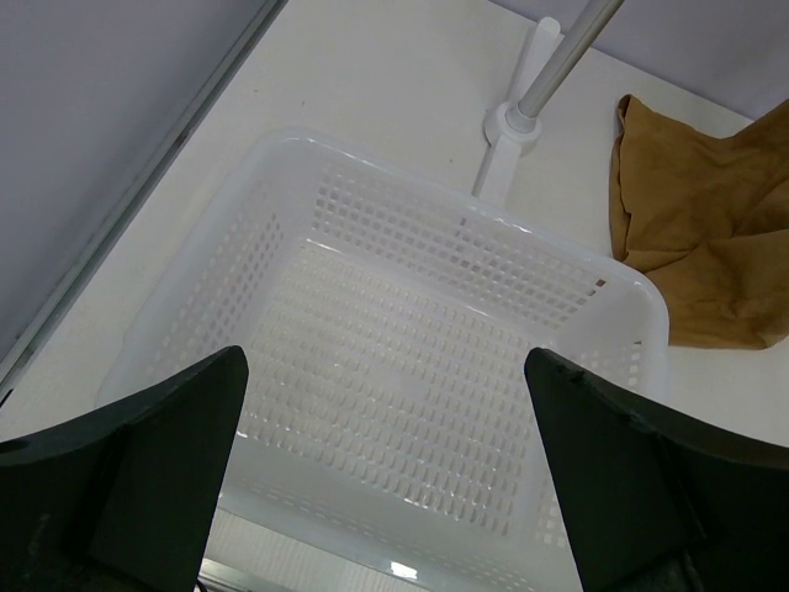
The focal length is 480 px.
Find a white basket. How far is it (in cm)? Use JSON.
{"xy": [387, 301], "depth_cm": 44.0}
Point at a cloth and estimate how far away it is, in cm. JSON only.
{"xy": [699, 202], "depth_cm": 56.7}
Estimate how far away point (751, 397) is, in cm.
48.5
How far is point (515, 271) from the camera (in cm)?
40.8
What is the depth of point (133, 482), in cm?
8.5
